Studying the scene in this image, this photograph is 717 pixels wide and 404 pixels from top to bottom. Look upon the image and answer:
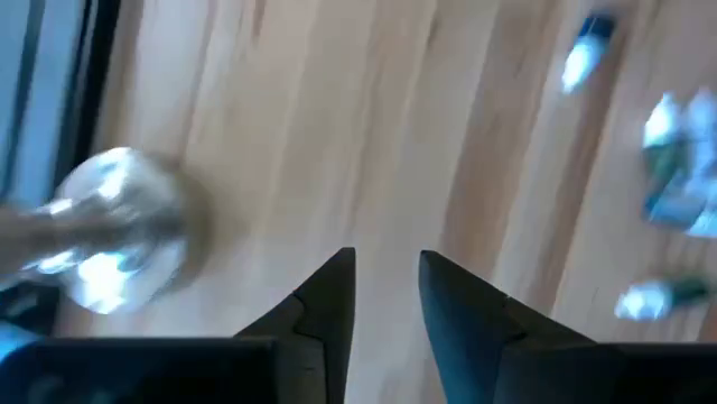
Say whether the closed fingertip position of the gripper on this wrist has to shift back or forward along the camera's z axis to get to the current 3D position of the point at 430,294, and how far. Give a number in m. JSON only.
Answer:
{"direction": "back", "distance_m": 0.018}

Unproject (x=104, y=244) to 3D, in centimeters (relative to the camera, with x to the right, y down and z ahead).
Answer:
(-18.4, 2.8, 25.9)

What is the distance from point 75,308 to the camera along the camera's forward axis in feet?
1.109

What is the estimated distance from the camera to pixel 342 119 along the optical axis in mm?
281

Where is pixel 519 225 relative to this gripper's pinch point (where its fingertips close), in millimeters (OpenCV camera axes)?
(102, -5, 146)

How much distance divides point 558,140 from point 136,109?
346 millimetres

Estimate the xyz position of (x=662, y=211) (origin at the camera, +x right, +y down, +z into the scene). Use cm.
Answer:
(19.1, 0.4, 22.7)

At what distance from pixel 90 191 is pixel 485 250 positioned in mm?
309

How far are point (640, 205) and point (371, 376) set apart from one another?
22.6cm

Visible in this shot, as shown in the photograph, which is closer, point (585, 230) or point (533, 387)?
point (533, 387)

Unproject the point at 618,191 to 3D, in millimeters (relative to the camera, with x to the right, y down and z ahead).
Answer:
(174, -9, 242)

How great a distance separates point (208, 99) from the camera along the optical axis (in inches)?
12.01

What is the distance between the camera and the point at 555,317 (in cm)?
25.2

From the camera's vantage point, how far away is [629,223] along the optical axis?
0.241 metres

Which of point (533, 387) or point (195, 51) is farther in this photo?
point (195, 51)

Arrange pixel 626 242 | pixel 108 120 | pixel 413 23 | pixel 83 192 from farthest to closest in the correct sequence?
pixel 108 120 > pixel 83 192 > pixel 413 23 > pixel 626 242

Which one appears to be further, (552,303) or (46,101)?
(46,101)

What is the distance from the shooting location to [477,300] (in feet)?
0.238

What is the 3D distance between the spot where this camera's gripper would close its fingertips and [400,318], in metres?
0.179

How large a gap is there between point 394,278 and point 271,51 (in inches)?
8.10

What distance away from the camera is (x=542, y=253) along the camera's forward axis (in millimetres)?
253

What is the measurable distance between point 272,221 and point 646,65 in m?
0.287

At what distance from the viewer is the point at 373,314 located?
279 millimetres

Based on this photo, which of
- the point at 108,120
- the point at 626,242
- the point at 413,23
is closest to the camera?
the point at 626,242

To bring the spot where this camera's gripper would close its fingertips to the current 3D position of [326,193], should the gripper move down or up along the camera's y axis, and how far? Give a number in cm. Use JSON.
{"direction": "up", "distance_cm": 2.8}

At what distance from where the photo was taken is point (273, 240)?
29.5 centimetres

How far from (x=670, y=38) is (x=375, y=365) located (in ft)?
0.994
